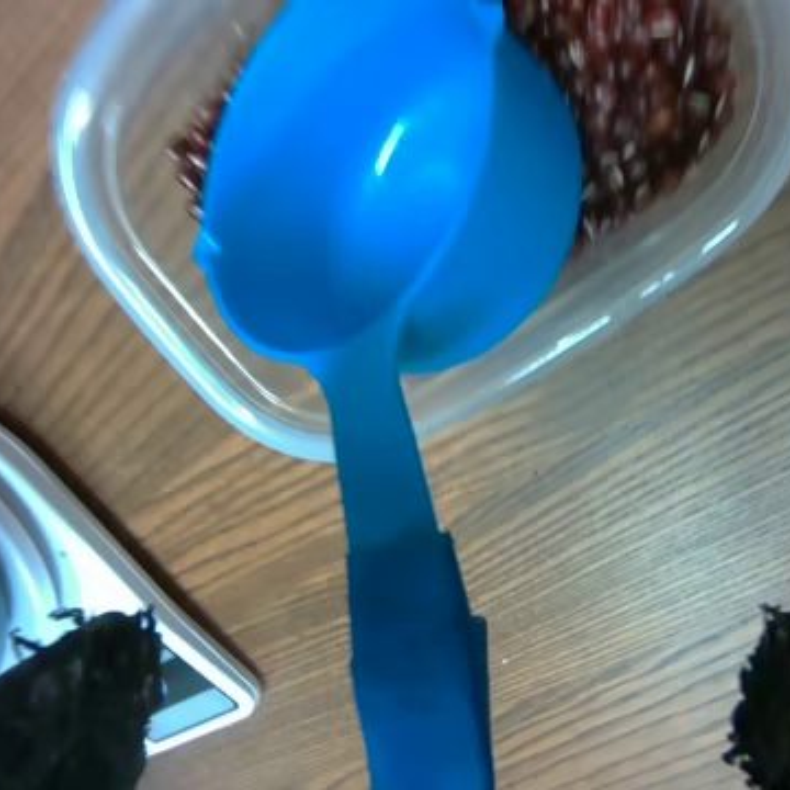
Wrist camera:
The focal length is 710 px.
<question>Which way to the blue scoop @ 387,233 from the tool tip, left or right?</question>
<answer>Left.</answer>
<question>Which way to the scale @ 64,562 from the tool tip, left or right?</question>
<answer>Left.</answer>
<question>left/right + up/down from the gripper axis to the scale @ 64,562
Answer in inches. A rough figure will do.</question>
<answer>Left by 7in; down by 5in.</answer>
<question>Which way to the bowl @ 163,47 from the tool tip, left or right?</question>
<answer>Left.</answer>
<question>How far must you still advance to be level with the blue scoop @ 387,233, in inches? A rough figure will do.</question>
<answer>4in.</answer>
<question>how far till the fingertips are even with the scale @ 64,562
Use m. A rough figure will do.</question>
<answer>0.17m.</answer>
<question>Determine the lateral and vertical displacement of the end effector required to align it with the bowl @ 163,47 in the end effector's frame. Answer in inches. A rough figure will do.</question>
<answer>Left by 3in; up by 3in.</answer>
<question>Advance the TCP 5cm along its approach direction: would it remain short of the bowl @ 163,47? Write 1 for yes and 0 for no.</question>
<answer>1</answer>
